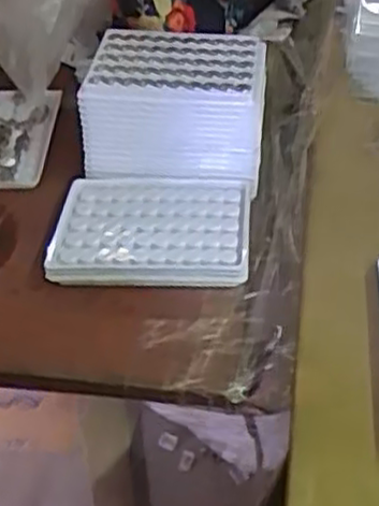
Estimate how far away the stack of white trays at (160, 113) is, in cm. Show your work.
Endpoints: (79, 112), (264, 112)
True size: about 14.0 cm
Apparent size = 264 - 79 = 185 px
Focal length: about 770 px
Depth = focal length * true size / apparent size = 770 * 14.0 / 185 = 58.3 cm
